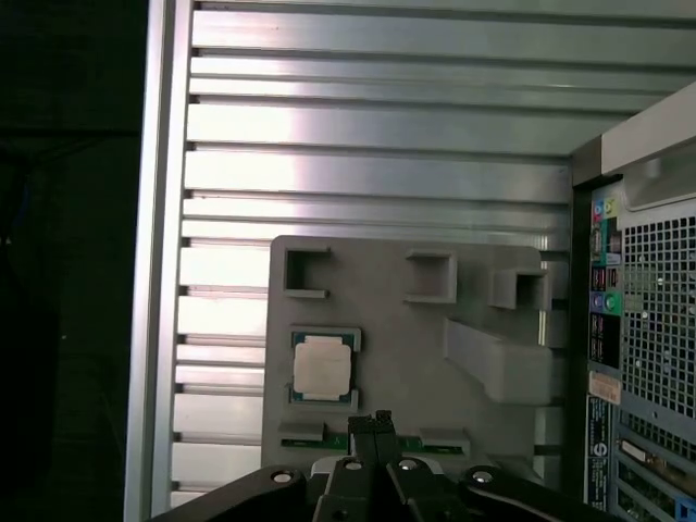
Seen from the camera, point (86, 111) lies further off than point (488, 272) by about 859 millimeters.
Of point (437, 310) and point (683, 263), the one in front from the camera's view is point (683, 263).
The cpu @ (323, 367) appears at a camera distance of 329 millimeters.
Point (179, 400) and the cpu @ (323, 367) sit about 125 millimeters from each other.
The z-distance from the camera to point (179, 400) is 351 millimeters.
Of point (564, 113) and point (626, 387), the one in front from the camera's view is point (626, 387).
